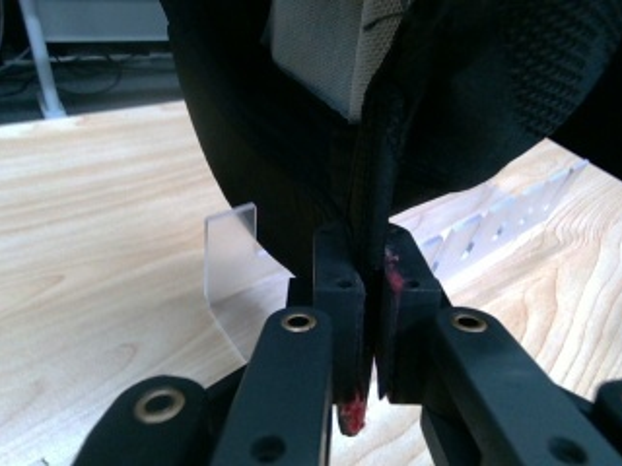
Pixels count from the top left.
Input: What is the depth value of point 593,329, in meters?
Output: around 0.287 m
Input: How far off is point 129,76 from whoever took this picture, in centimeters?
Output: around 187.1 cm
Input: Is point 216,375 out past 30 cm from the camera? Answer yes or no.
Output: no
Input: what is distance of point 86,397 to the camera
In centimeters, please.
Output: around 19.8 cm
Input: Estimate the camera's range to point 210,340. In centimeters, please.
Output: around 23.1 cm
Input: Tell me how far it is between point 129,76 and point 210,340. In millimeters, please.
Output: around 1954 mm
